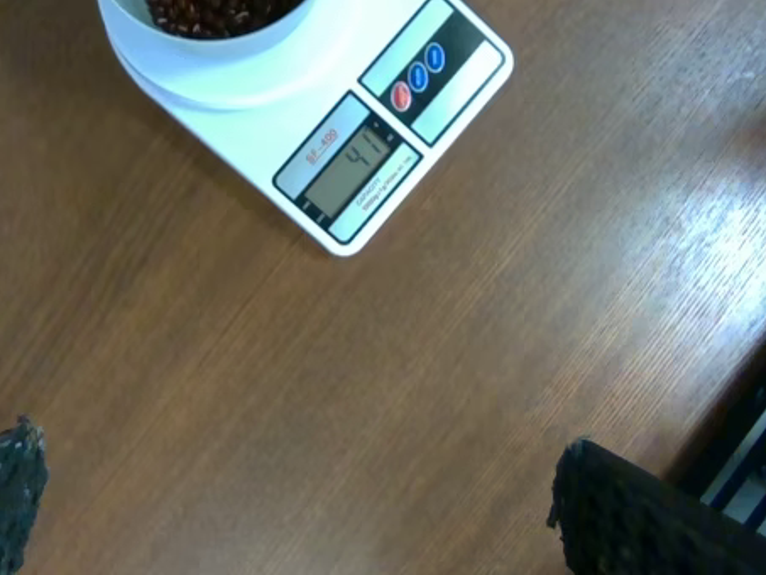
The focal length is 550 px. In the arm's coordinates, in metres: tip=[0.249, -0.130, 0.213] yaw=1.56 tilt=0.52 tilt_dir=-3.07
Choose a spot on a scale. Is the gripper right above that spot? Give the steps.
Scale: at (332, 112)
Going straight down, the gripper lands at: (324, 353)
Offset right in the picture ≈ 0.003 m
Offset up in the picture ≈ 0.134 m
Picture right, in the arm's axes = (cos(yaw), sin(yaw)) = (cos(1.56), sin(1.56)) = (0.011, 1.000)
Picture up, in the arm's axes = (-sin(yaw), cos(yaw)) = (-1.000, 0.011)
Move = offset right · picture right + offset up · picture up = 0.003 · (0.011, 1.000) + 0.134 · (-1.000, 0.011) = (-0.134, 0.004) m
Goal = tip + move = (0.249, -0.130) + (-0.134, 0.004) = (0.115, -0.126) m
Length of the move = √((-0.134)² + 0.004²) = 0.134 m
Lined up (within 0.02 m)? 0.134 ≥ 0.02, so no
